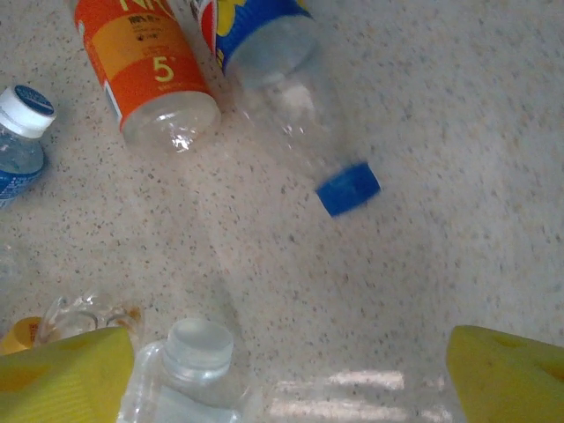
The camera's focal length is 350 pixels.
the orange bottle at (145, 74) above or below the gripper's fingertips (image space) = above
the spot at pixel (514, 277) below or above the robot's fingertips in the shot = above
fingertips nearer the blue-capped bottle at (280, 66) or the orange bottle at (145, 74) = the blue-capped bottle
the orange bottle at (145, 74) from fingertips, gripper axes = left 7.4 cm, up 5.9 cm and forward 12.4 cm
